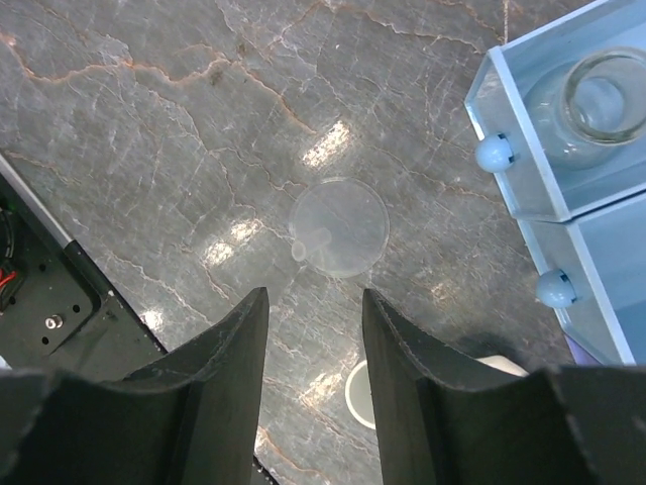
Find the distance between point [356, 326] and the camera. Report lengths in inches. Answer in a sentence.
Point [356, 326] sits about 10.1 inches away.

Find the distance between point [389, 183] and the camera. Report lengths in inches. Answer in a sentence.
Point [389, 183] sits about 9.5 inches away.

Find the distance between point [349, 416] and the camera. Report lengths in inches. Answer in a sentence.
Point [349, 416] sits about 10.4 inches away.

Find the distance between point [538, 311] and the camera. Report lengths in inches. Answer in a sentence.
Point [538, 311] sits about 9.2 inches away.

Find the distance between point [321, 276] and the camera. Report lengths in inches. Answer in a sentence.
Point [321, 276] sits about 10.1 inches away.

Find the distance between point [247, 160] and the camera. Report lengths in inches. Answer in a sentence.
Point [247, 160] sits about 10.1 inches away.

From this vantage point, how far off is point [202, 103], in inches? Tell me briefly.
Close to 10.2 inches.

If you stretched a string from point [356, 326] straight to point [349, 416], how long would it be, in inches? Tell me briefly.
Roughly 2.5 inches in a straight line.

